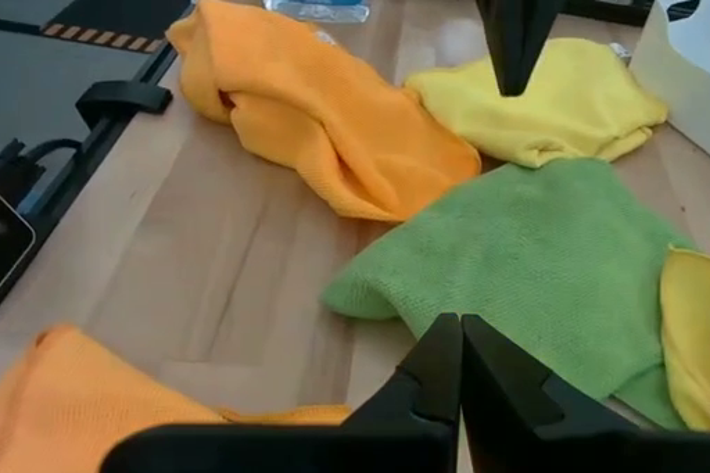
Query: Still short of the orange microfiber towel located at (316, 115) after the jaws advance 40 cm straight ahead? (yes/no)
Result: No.
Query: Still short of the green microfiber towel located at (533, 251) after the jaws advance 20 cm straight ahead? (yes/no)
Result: No.
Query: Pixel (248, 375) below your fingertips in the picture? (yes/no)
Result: Yes.
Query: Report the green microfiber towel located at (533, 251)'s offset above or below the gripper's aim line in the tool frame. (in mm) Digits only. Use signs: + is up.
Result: -29
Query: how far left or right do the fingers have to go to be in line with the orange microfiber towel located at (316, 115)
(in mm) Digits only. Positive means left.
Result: 76
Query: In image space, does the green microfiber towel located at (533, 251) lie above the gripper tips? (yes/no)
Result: Yes.
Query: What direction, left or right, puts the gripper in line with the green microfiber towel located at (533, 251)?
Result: right
